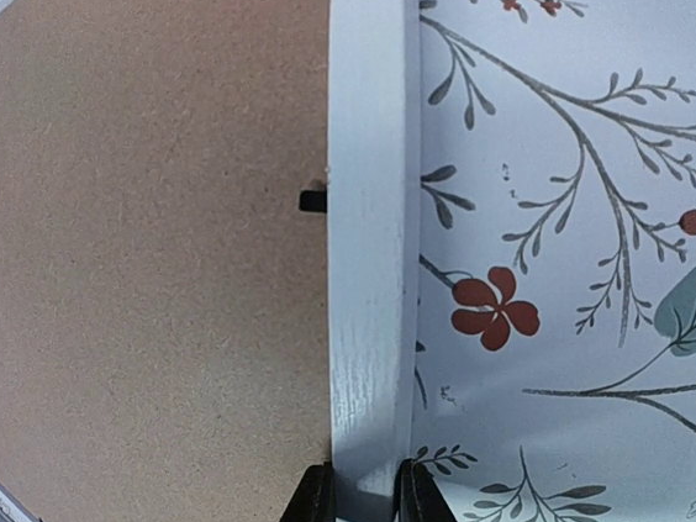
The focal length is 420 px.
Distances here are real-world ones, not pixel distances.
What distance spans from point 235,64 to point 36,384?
6.44 inches

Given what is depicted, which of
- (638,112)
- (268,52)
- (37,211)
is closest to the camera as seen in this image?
(638,112)

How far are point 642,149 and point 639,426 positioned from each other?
62mm

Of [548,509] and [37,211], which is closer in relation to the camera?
[548,509]

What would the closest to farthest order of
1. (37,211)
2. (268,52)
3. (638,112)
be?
(638,112) → (268,52) → (37,211)

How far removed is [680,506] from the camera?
0.240 feet

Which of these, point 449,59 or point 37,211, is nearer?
point 449,59

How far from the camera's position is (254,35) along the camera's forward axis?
0.308ft

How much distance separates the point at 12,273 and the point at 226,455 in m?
0.127

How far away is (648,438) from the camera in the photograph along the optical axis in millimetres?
76

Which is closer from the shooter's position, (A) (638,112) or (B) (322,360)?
(A) (638,112)

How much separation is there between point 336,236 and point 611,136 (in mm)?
60

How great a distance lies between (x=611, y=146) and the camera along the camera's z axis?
0.235 ft

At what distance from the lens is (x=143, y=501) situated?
0.136 meters

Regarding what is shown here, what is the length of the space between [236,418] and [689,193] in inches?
4.94

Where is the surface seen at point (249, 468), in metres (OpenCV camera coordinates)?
(-0.029, 0.061, 0.112)

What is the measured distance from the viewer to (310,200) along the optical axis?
0.089m

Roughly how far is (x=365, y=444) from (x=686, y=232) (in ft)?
0.271

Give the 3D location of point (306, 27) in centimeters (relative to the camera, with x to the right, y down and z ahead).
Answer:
(-1.0, -5.5, 8.9)

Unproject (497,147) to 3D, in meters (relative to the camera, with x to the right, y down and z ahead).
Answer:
(0.031, -0.023, 0.080)

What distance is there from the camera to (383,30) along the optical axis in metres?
0.072

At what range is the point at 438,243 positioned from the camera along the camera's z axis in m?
0.088

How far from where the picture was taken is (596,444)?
0.265 ft
